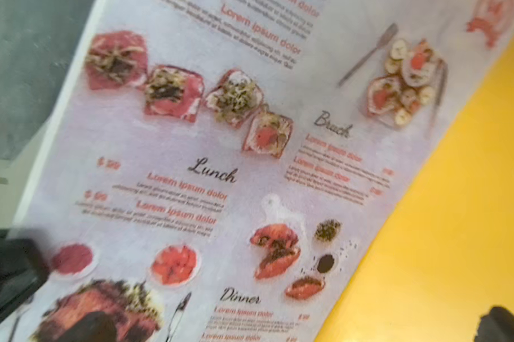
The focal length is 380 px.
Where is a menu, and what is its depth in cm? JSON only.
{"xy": [305, 18], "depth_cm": 13.5}
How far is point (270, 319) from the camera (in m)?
0.180
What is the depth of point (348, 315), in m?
0.195
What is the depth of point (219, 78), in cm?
13.2
